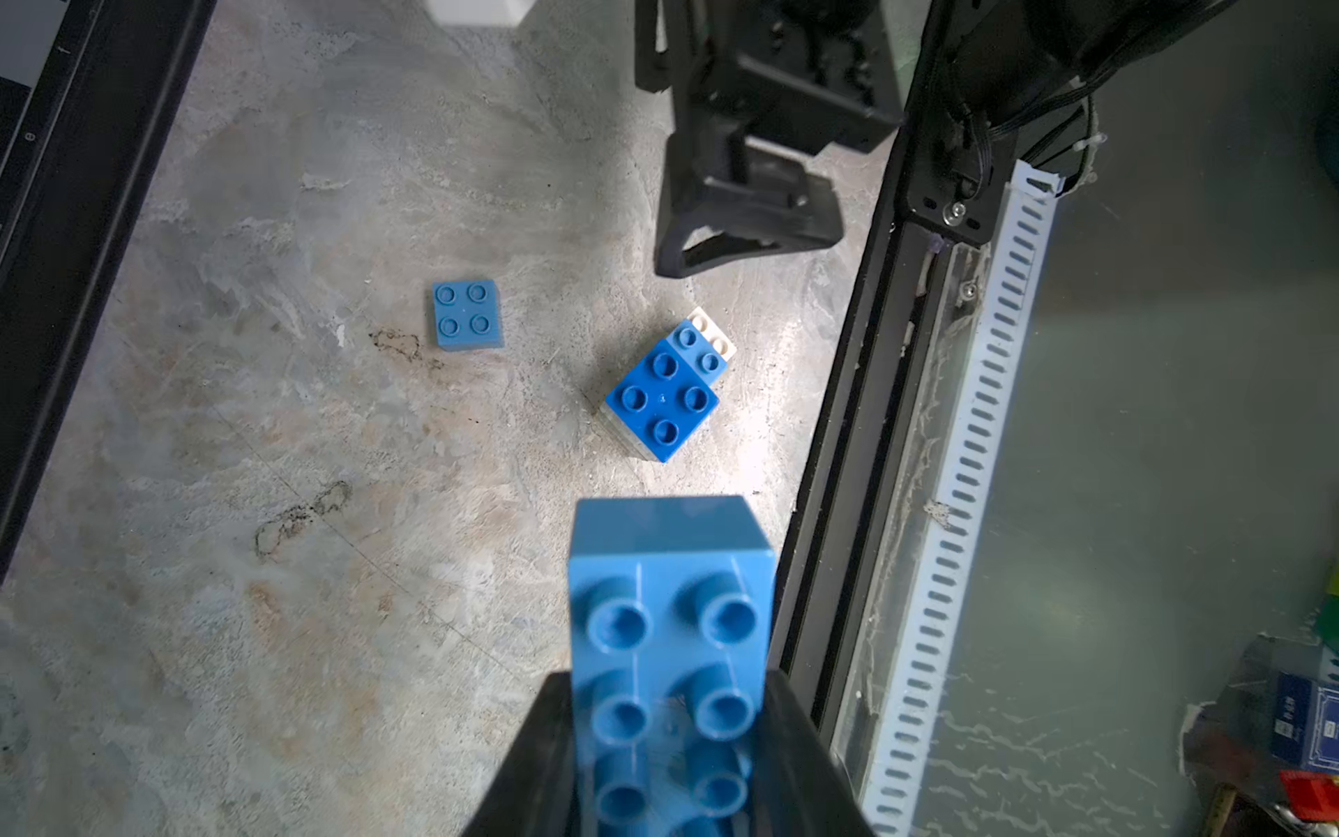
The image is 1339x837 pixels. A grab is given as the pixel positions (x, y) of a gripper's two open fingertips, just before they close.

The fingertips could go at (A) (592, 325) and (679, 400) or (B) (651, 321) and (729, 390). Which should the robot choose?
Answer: B

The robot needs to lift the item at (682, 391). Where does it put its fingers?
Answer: [[626, 349], [707, 437]]

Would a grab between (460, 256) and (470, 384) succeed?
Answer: Yes

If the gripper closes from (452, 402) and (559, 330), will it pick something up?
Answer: No

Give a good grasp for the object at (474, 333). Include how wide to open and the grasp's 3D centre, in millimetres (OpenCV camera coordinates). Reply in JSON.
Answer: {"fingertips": [[421, 323], [522, 315]], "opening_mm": 54, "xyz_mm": [-107, -56, 266]}

